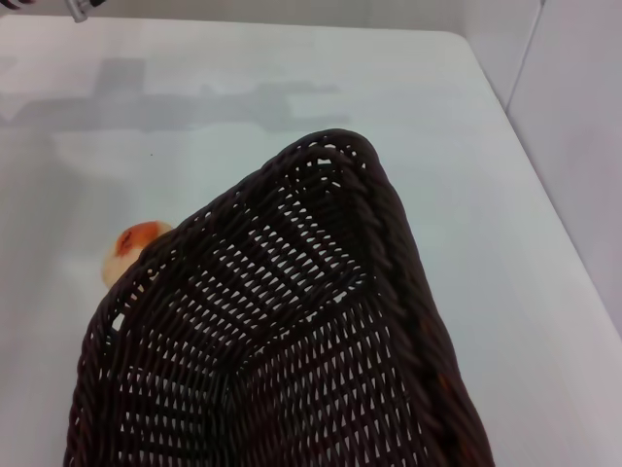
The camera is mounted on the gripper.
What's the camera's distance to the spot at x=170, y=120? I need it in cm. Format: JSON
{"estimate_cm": 61.8}

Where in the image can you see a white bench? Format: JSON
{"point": [244, 97]}

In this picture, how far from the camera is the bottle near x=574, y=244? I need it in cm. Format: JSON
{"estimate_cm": null}

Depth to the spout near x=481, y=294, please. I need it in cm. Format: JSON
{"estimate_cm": null}

